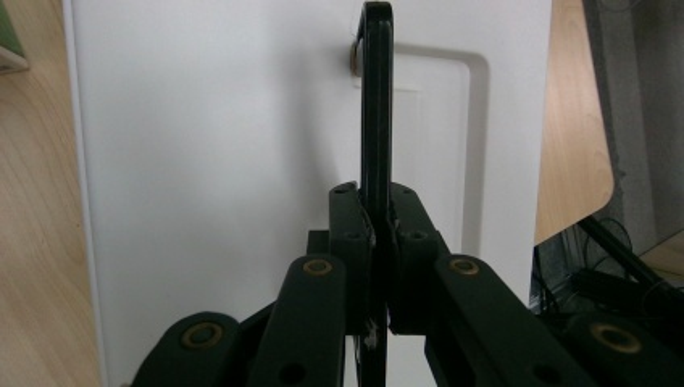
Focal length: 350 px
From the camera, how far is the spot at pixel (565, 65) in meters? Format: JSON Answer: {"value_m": 0.340}
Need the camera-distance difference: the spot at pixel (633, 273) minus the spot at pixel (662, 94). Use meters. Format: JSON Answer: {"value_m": -0.222}
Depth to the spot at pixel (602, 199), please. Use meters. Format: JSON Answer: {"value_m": 0.373}
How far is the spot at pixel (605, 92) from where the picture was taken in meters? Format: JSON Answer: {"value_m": 1.197}
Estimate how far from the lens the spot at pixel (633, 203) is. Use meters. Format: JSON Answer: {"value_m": 1.325}
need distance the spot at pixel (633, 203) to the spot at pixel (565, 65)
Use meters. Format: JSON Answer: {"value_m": 1.342}
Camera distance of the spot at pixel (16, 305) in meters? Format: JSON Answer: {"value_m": 0.209}
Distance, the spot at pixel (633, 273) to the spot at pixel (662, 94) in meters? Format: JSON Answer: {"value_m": 0.721}
